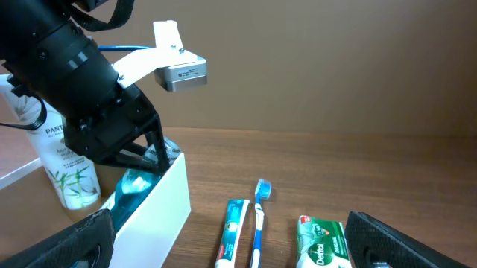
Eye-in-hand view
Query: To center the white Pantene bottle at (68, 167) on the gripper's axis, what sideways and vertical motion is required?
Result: 21.8 centimetres left and 9.8 centimetres down.
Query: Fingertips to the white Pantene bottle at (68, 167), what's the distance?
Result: 30.6 centimetres.
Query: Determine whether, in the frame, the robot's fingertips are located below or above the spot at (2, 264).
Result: Above.
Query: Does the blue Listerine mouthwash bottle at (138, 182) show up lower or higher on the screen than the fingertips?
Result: Higher.
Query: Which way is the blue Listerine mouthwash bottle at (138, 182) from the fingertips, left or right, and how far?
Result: 10.3 centimetres left.
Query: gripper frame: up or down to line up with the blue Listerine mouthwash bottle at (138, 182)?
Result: Down.
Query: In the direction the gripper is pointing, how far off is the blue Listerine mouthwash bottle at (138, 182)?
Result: 13.6 centimetres.
